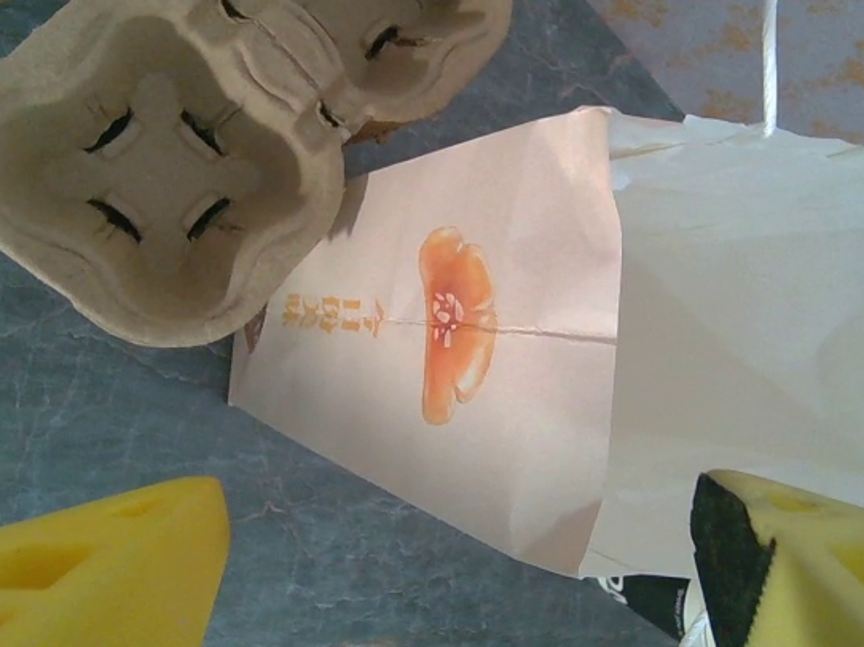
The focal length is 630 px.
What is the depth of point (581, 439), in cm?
14.3
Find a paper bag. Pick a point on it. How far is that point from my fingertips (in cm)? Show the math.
Where the fingertips would meet: at (456, 504), depth: about 9.4 cm
Paper bag: at (549, 319), depth: about 15.3 cm
Forward = object depth - fingertip depth = 15.3 - 9.4 = 5.9 cm
Right of the fingertips: about 2.3 cm
Down from the fingertips: about -2.3 cm
Distance = sqrt(forward^2 + right^2 + down^2) = sqrt(5.9^2 + 2.3^2 + (-2.3)^2) = 6.7 cm
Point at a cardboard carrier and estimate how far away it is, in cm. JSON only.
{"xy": [145, 155], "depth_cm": 23.4}
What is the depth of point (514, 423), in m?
0.155
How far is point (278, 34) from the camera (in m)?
0.216
